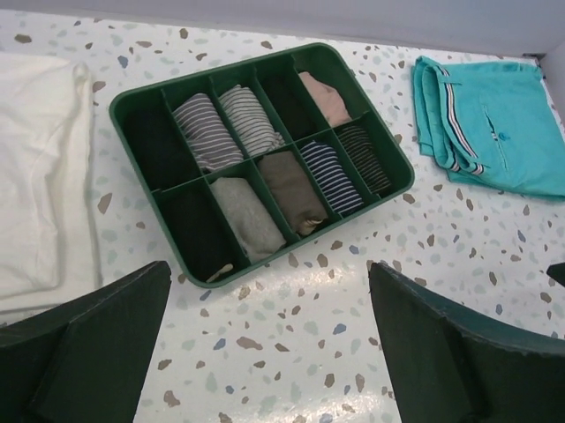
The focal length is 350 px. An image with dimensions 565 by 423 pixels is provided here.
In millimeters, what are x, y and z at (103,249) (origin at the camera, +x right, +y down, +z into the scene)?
(-211, 41, 392)

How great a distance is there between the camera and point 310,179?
41.7 cm

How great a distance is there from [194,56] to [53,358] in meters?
0.517

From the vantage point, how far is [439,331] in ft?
0.275

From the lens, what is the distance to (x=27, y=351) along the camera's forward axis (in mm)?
66

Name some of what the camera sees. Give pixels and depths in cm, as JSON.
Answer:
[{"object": "underwear", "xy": [199, 233], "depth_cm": 37.1}, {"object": "white folded garment", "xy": [44, 176], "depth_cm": 37.7}]

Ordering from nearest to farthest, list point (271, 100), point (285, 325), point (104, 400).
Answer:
point (104, 400), point (285, 325), point (271, 100)

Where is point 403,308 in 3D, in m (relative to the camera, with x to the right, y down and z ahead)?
(0.037, 0.030, 0.108)

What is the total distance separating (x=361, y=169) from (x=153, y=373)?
34.1cm

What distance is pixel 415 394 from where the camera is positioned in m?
0.099

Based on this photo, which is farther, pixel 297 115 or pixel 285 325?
pixel 297 115

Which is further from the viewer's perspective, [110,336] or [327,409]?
[327,409]

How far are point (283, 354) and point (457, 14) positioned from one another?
63.4 centimetres

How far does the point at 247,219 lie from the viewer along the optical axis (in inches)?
15.65

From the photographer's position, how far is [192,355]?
1.247 ft

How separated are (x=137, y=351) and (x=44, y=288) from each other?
305mm

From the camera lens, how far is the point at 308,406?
1.291ft

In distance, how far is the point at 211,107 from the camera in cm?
42.2
